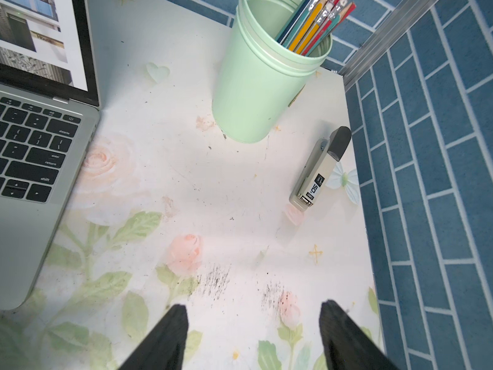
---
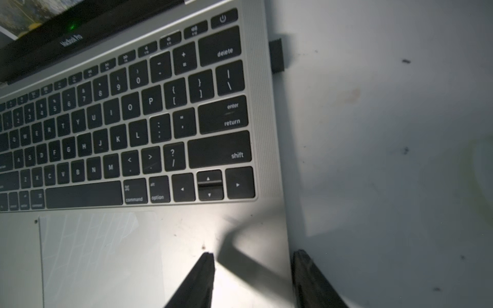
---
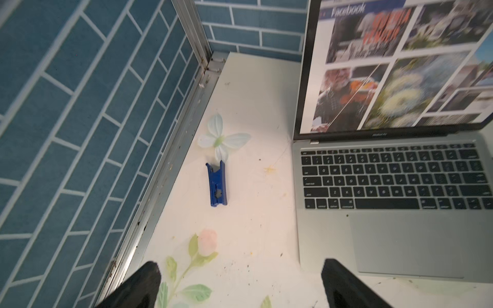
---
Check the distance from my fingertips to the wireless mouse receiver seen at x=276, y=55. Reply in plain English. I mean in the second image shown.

It measures 10.4 centimeters.

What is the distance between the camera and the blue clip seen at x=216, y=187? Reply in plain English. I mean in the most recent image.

That's 33.3 centimeters.

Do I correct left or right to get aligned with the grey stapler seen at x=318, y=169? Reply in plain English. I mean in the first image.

right

